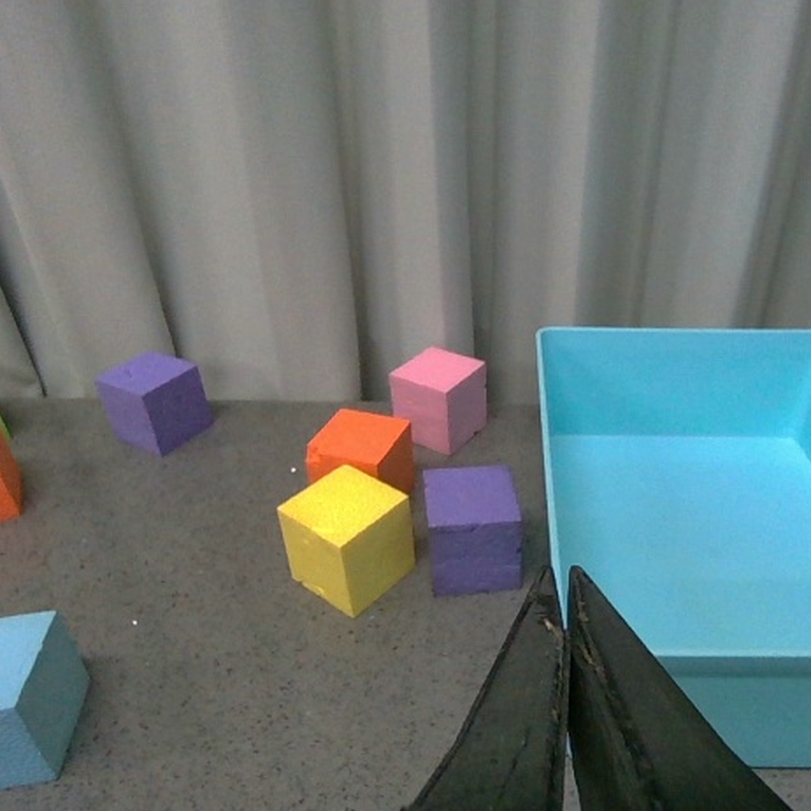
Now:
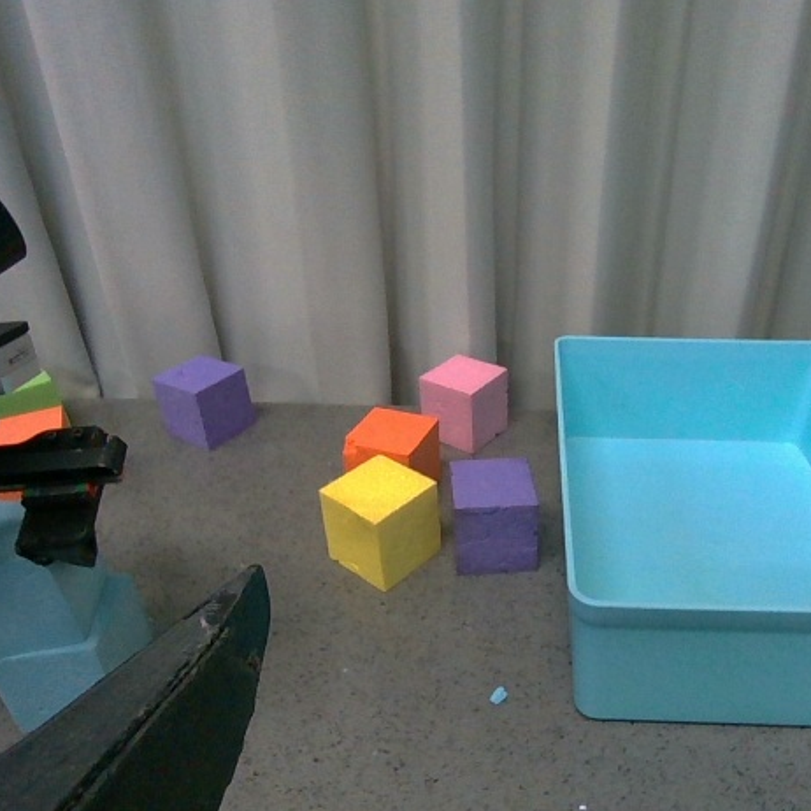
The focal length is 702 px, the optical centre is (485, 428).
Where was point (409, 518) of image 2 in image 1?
[378, 538]
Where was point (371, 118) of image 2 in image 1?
[330, 88]
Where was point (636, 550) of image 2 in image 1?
[628, 563]
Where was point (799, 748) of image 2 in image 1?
out of view
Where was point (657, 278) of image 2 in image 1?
[645, 262]
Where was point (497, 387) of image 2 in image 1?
[475, 382]
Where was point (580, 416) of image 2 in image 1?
[565, 412]
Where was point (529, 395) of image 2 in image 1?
[510, 389]
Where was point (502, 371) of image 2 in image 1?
[480, 364]
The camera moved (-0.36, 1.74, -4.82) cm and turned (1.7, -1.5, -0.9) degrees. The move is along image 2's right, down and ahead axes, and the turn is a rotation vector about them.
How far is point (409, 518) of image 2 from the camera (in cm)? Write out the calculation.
Same point in image 1: (378, 538)
Lens distortion: small
With the camera's turn undone = (378, 538) rotated by (-1.7, 1.5, 0.9) degrees = (394, 557)
Parallax in y = 557 - 518 = 39 px
Pixels from centre = 557 - 428 = 129 px
Depth = (focal length * move down - pixels from centre * move ahead) / parallax = (702 * 1.74 - 129 * (-4.82)) / 39 = (1221.48 - (-621.78)) / 39 = 1843.26 / 39 = 47.3 cm
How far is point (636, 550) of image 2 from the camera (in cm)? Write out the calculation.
Same point in image 1: (628, 563)
Lens distortion: small
With the camera's turn undone = (628, 563) rotated by (-1.7, 1.5, 0.9) degrees = (646, 588)
Parallax in y = 588 - 550 = 38 px
Pixels from centre = 588 - 428 = 160 px
Depth = (focal length * move down - pixels from centre * move ahead) / parallax = (702 * 1.74 - 160 * (-4.82)) / 38 = (1221.48 - (-771.2)) / 38 = 1992.68 / 38 = 52.4 cm
